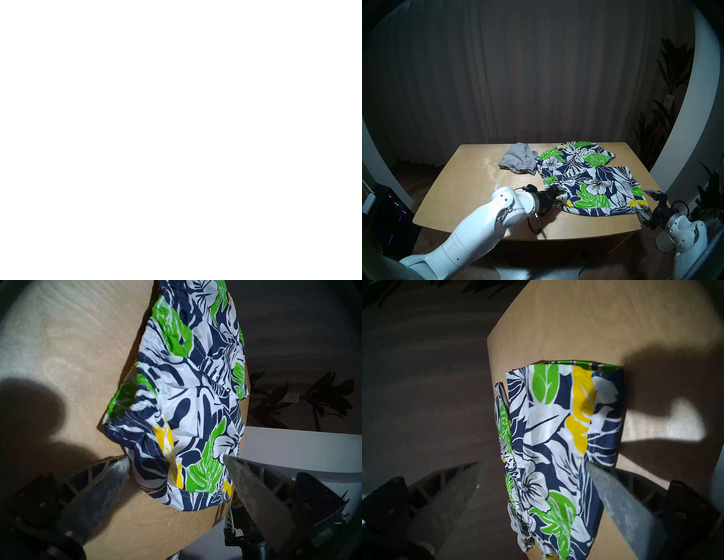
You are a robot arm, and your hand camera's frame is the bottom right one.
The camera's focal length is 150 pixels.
Taking depth into account, the surface at x=490, y=443 and the cloth at x=555, y=429 are 103.0 cm apart.
Taking depth into account, the surface at x=445, y=448 and the surface at x=555, y=284 are 115.1 cm apart.
Taking depth into account, the surface at x=578, y=468 and the surface at x=582, y=455 are 1.9 cm apart.
